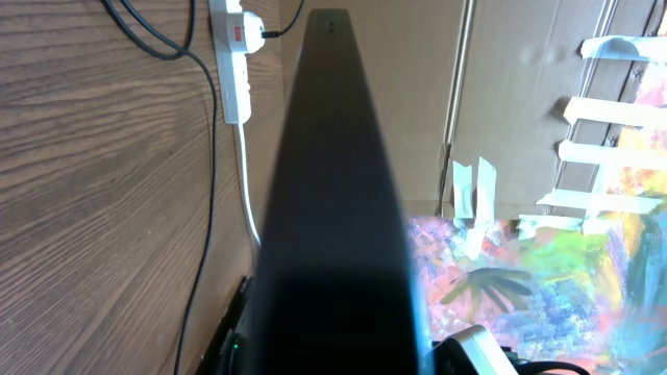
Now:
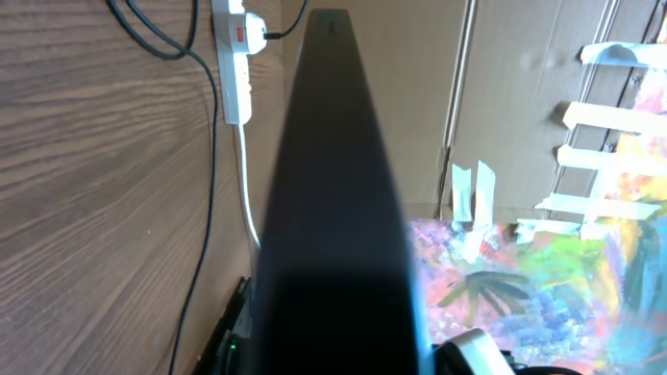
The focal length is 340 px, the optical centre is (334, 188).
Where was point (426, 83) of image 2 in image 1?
[426, 80]
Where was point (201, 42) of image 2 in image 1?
[199, 41]
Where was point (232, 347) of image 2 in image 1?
[235, 346]
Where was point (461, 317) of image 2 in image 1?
[463, 313]
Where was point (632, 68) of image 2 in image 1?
[632, 61]
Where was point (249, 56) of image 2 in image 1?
[248, 55]
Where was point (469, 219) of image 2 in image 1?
[471, 215]
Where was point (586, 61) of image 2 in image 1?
[586, 56]
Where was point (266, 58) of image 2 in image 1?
[264, 57]
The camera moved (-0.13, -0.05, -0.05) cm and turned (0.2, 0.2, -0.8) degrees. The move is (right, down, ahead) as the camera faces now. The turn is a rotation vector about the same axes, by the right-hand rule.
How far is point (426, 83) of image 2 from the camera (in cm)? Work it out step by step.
In image 1: (426, 80)
Lens distortion: small
Without the rotation = (426, 80) rotated by (-0.2, -0.2, 0.8) degrees = (426, 83)
Parallax in x = 426 - 426 = 0 px, too small to triangulate
Depth ≈ 83.8 cm
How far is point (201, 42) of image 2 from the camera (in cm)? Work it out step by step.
In image 1: (199, 41)
Lens distortion: small
Without the rotation = (199, 41) rotated by (-0.2, -0.2, 0.8) degrees = (200, 40)
Parallax in y = 40 - 42 = -2 px, too small to triangulate
Depth ≈ 41.0 cm
